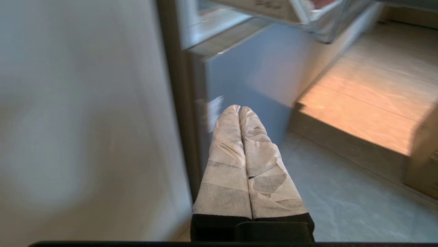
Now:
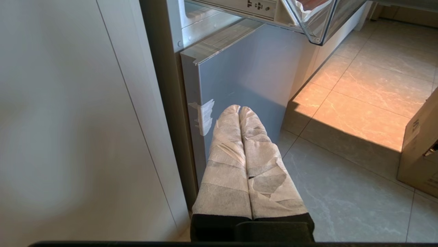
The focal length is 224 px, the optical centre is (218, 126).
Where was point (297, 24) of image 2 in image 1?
[305, 23]
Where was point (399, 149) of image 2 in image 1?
[405, 152]
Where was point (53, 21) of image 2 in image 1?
[70, 16]
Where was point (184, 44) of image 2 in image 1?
[193, 42]
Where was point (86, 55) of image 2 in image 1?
[99, 50]
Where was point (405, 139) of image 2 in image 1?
[412, 143]
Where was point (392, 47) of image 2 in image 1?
[401, 50]
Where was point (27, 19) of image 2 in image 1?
[46, 14]
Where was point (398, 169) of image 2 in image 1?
[404, 172]
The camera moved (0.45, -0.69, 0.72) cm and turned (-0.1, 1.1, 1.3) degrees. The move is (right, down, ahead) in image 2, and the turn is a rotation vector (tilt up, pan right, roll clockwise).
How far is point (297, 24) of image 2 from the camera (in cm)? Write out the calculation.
In image 1: (305, 23)
Lens distortion: small
With the camera's turn undone = (305, 23) rotated by (0.1, -1.1, -1.3) degrees = (298, 21)
Shift in y = 21 - 24 = -3 px, too small to triangulate
Depth ≈ 34.3 cm
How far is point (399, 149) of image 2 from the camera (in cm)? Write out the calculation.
In image 1: (405, 152)
Lens distortion: small
With the camera's turn undone = (405, 152) rotated by (0.1, -1.1, -1.3) degrees = (398, 147)
Shift in y = 147 - 149 = -2 px, too small to triangulate
Depth ≈ 128.8 cm
